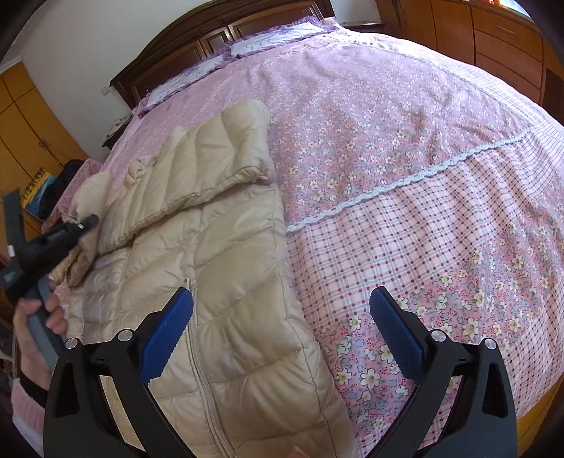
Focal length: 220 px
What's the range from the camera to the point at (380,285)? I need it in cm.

Roughly 13.1 cm.

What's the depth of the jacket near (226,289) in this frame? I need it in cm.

Roughly 14.7 cm.

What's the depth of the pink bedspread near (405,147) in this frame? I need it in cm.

Roughly 19.1 cm.

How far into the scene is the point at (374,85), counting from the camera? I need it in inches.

Roughly 11.6 in.

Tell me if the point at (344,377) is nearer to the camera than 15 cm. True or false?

True.

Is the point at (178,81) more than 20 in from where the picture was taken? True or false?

True.

